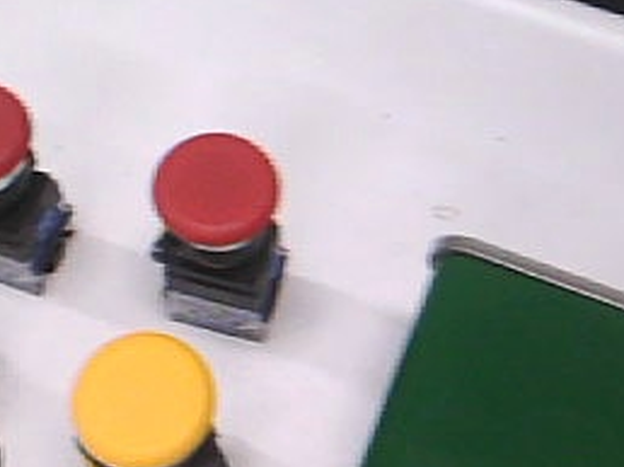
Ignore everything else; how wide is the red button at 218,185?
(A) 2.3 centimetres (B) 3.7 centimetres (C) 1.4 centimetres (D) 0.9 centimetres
B
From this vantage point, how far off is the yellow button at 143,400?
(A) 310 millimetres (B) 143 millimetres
A
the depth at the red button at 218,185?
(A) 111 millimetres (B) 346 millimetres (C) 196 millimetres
B
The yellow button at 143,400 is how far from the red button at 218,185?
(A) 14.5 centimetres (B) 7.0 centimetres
B
